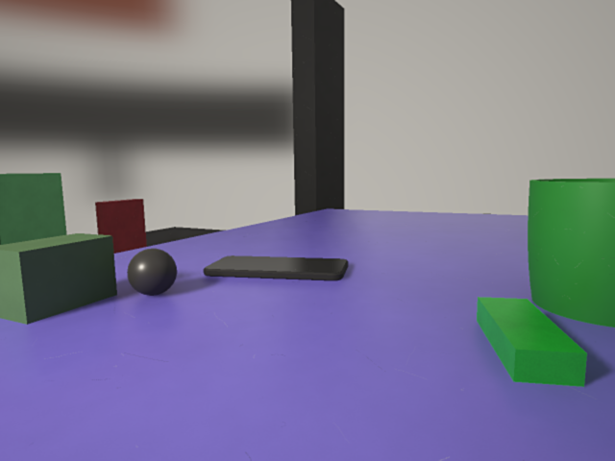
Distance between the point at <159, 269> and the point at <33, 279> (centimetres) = 9.2
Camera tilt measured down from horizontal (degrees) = 8
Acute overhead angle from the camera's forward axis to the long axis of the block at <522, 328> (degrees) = 10
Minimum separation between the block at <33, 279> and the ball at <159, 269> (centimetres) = 1.3
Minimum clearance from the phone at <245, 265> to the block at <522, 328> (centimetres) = 14.9
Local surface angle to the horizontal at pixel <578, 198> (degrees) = 90
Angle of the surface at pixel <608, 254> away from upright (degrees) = 3
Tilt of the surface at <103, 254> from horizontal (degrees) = 90
